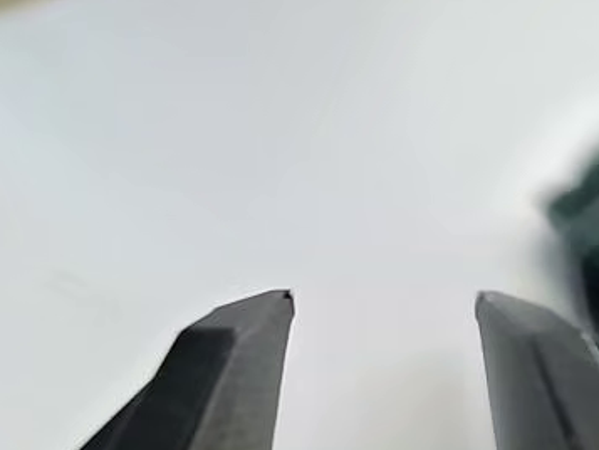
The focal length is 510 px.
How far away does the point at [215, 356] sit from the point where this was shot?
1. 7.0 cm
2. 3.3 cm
1

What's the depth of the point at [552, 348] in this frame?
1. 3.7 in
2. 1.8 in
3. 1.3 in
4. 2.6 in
4

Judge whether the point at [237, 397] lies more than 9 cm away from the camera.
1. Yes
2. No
2

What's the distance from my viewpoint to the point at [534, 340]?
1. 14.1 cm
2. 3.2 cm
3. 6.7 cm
3

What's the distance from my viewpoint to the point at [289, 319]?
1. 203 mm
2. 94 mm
2

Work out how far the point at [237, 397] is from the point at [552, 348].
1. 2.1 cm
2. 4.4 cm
2

